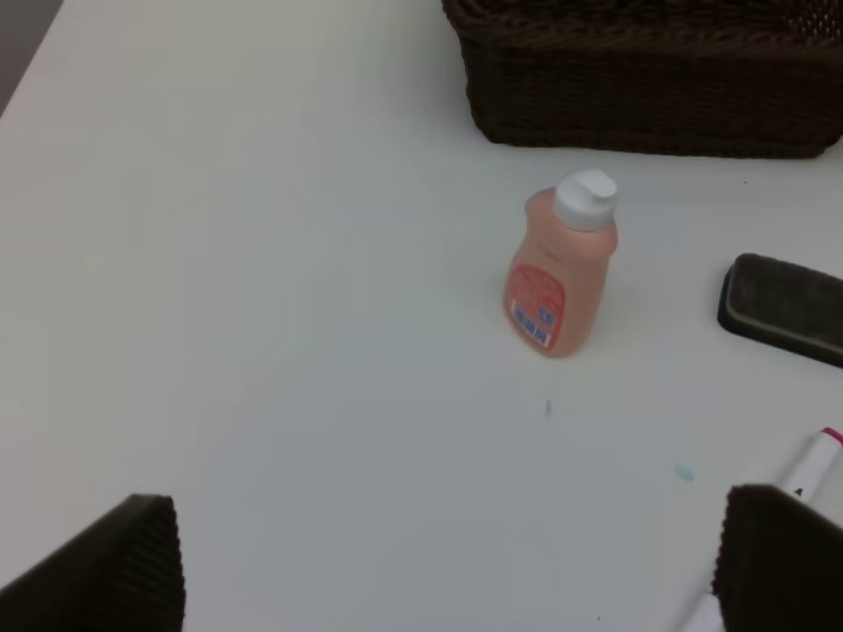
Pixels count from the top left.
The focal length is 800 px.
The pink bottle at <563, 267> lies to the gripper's right.
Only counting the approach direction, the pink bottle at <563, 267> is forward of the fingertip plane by 24.1 cm.
